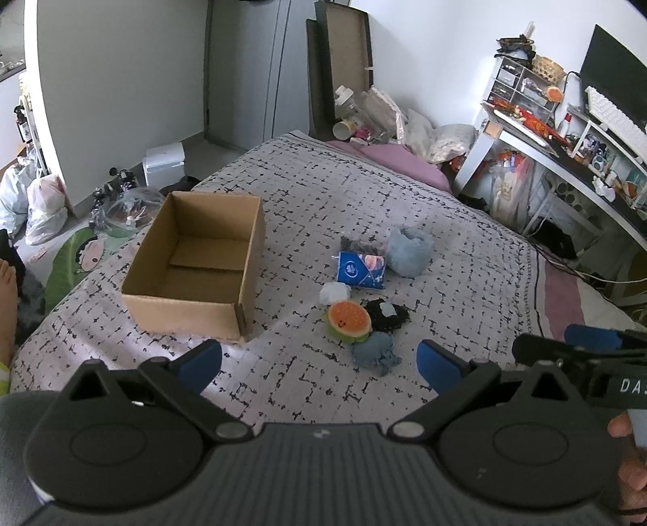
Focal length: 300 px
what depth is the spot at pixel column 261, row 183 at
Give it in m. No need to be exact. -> 0.61 meters
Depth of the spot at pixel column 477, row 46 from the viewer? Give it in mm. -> 731 millimeters
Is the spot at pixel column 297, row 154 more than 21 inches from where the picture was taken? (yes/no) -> yes
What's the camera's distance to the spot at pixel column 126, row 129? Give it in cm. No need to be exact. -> 110 centimeters
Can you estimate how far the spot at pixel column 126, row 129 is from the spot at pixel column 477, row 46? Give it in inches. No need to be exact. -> 60 inches
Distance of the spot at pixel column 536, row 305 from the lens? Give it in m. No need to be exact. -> 0.51 meters
